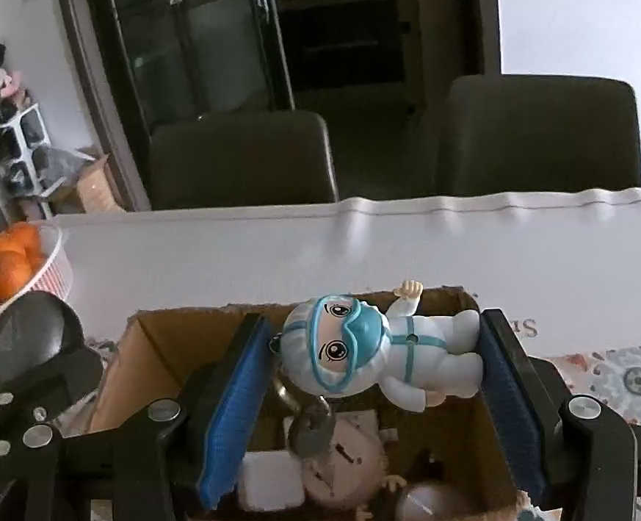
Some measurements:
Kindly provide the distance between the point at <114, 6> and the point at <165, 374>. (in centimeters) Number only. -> 167.8
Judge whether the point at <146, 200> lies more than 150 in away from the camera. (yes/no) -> No.
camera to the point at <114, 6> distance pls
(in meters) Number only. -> 1.436
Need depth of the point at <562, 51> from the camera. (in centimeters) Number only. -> 114.4
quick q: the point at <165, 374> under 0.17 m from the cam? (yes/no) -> No.
